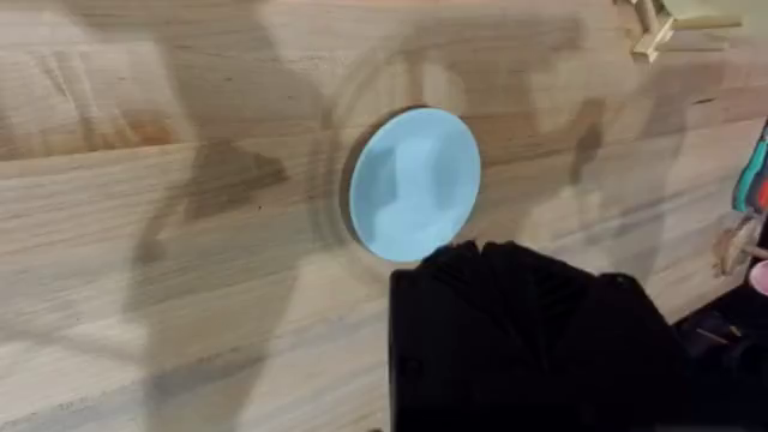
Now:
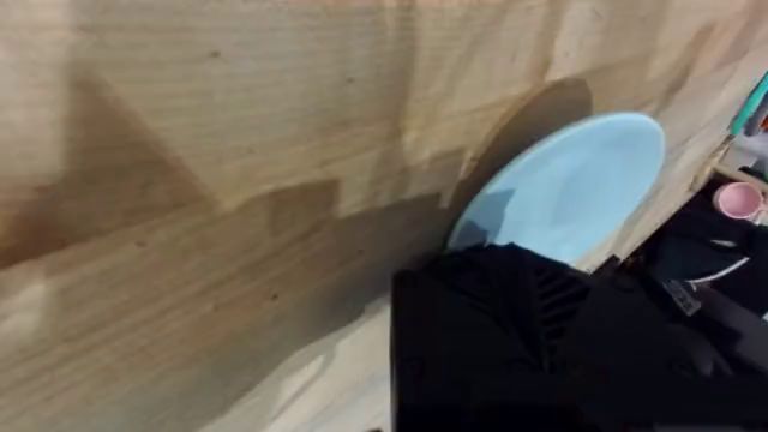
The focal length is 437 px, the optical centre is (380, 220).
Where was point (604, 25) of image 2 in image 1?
[464, 89]
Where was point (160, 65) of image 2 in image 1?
[211, 80]
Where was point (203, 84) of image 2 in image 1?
[225, 89]
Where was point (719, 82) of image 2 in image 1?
[663, 152]
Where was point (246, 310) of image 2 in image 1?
[244, 209]
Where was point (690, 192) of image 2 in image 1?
[726, 276]
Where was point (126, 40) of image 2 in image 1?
[201, 71]
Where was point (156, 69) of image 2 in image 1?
[209, 81]
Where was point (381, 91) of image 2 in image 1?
[308, 105]
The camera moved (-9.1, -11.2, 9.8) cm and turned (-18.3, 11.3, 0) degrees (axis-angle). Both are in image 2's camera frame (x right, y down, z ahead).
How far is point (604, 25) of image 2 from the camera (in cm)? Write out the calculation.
In image 1: (464, 89)
Lens distortion: small
With the camera's turn undone = (464, 89) rotated by (18.3, -11.3, 0) degrees = (383, -81)
Disparity in x = 383 − 604 = -221 px
Pixels from centre = 383 − 380 = 3 px
Depth = (focal length × move right − pixels from centre × move ahead) / disparity = (437 × (-9.1) − 3 × 9.8) / (-221) = (-3976.7 − 29.4) / (-221) = -4006.1 / (-221) = 18.1 cm
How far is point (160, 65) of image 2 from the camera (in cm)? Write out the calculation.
In image 1: (211, 80)
Lens distortion: small
With the camera's turn undone = (211, 80) rotated by (18.3, -11.3, 0) degrees = (55, -129)
Disparity in y = -129 − 65 = -194 px
Pixels from centre = -129 − 220 = -349 px
Depth = (focal length × move down − pixels from centre × move ahead) / disparity = (437 × (-11.2) − (-349) × 9.8) / (-194) = (-4894.4 − (-3420.2)) / (-194) = -1474.2 / (-194) = 7.6 cm
